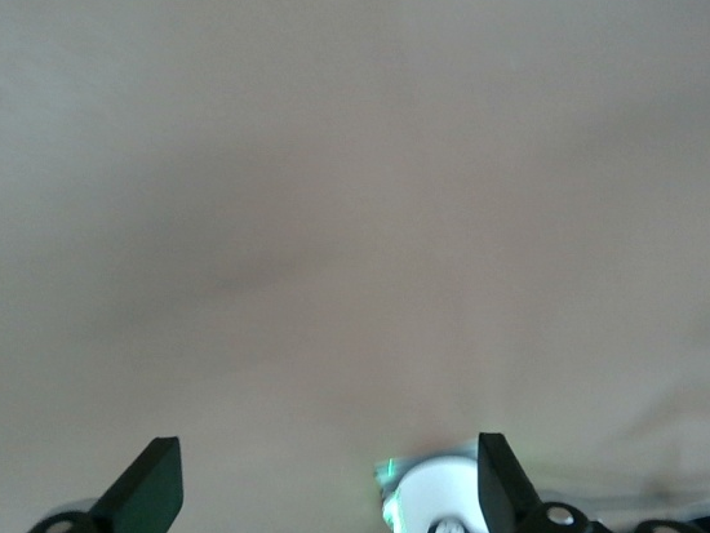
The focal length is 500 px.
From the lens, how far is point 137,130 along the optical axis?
0.500m

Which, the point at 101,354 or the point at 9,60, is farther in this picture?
the point at 101,354

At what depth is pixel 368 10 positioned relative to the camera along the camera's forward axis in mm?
458

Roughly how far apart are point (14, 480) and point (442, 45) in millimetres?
796

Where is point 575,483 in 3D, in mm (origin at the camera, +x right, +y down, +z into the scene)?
(338, 334, 765)

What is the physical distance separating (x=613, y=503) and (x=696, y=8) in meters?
0.710

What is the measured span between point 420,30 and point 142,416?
577mm

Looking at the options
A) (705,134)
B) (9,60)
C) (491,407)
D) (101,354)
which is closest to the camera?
(9,60)

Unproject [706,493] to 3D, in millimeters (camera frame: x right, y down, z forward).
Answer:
(558, 360, 785)

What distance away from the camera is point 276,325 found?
2.005 ft

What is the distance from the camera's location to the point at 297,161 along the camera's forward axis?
1.711 feet

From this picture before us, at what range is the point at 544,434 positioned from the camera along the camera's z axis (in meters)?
0.714

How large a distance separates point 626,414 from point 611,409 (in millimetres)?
27

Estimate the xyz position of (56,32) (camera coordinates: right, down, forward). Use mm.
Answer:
(-275, -215, 456)

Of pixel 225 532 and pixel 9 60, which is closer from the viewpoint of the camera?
pixel 9 60

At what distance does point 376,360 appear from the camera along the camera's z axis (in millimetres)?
641

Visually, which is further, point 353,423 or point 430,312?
point 353,423

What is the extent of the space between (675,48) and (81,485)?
36.00 inches

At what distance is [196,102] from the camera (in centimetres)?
49.0

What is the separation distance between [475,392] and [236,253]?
0.364m

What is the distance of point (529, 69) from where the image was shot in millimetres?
483

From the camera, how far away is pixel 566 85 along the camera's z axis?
1.611ft

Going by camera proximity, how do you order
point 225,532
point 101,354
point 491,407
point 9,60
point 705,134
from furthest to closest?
point 225,532, point 491,407, point 101,354, point 705,134, point 9,60
